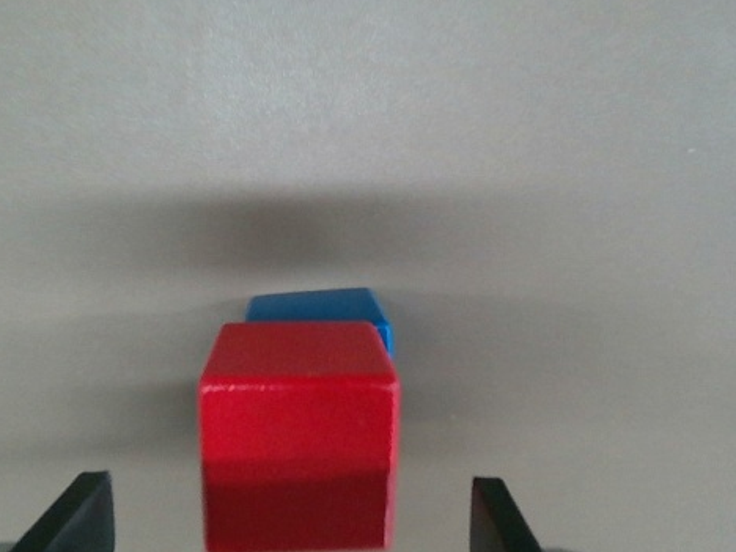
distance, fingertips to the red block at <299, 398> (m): 0.03
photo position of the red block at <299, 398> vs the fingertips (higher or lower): higher
